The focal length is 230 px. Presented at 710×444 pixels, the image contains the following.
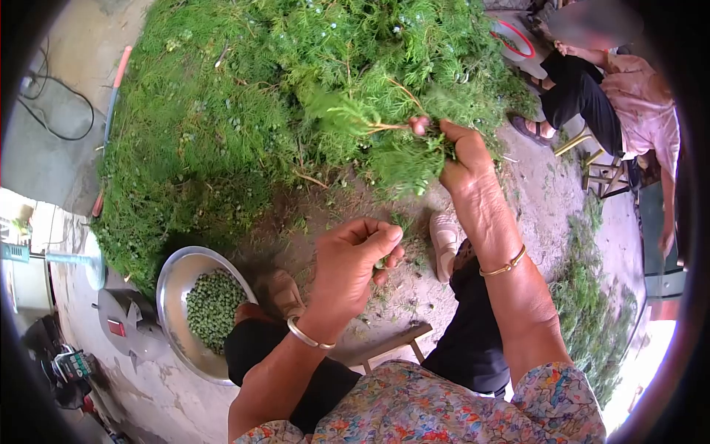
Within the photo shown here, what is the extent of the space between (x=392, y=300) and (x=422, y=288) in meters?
0.105

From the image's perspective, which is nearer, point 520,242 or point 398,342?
point 520,242

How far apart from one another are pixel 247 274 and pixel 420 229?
0.601 meters

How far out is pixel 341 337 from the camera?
25.79 inches

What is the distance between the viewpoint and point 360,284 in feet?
0.707

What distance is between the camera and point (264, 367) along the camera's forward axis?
0.209 meters

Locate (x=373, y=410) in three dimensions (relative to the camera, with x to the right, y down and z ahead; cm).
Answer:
(3.8, 26.5, 21.8)

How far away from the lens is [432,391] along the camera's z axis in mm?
238

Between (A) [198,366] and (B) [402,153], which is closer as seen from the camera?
(B) [402,153]

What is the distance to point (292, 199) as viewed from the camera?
75.8 cm

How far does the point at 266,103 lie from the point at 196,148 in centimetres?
25.1

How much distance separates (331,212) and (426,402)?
0.602m

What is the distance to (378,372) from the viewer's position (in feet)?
1.074

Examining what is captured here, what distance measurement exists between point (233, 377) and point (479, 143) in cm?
44.5

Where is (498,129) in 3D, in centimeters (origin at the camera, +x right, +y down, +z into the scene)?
(64.9, -35.4, 75.4)

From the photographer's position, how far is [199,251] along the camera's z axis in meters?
0.574

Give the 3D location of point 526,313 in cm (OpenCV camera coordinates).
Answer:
(21.2, 11.8, 18.3)

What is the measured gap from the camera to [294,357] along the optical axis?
204 millimetres

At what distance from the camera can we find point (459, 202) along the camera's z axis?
0.223 meters

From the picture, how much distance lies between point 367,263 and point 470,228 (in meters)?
0.120
